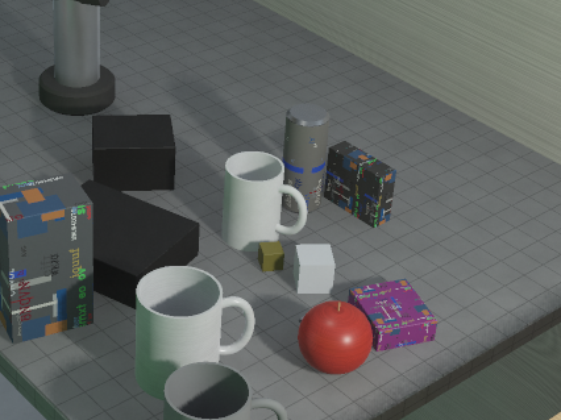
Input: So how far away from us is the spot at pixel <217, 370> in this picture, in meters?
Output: 1.24
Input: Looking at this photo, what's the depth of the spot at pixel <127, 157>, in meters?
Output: 1.61
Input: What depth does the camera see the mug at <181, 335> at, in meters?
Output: 1.27
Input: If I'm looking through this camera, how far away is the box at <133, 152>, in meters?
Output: 1.61
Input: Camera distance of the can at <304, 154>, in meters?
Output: 1.57
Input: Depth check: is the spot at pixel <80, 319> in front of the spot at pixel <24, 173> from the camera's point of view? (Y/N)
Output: Y
